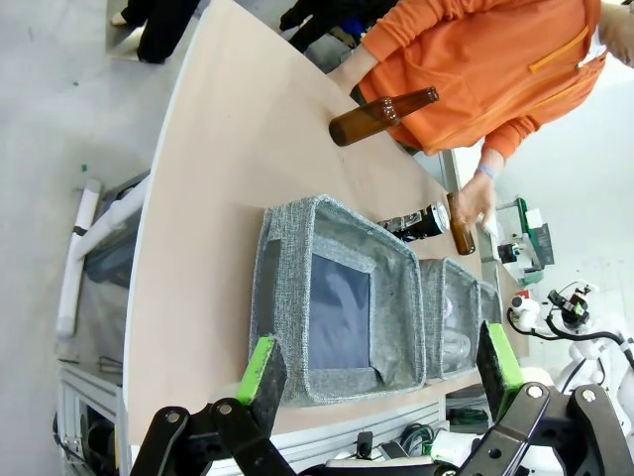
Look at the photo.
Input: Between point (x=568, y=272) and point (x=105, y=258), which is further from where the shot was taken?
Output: point (x=568, y=272)
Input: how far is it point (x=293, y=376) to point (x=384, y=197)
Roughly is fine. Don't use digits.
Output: four hundred eighty-four millimetres
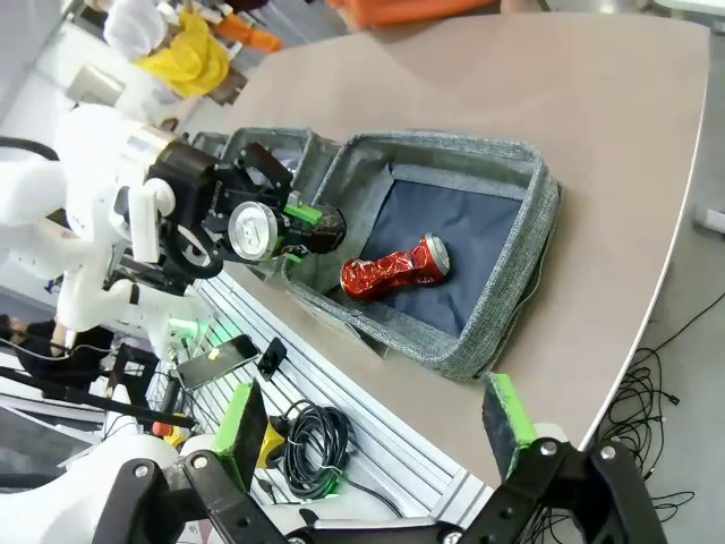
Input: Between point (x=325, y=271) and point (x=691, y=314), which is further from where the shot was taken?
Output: point (x=691, y=314)
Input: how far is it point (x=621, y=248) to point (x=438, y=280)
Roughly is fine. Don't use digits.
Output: one hundred ninety-seven millimetres
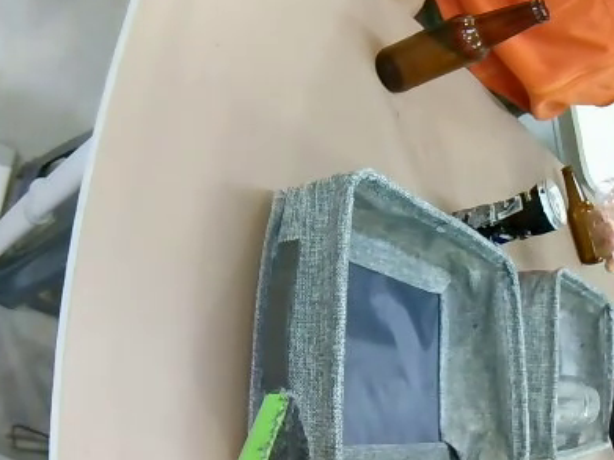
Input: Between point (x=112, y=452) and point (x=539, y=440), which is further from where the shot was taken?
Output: point (x=539, y=440)
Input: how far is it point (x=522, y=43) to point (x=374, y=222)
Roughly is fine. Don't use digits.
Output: four hundred eighty-one millimetres
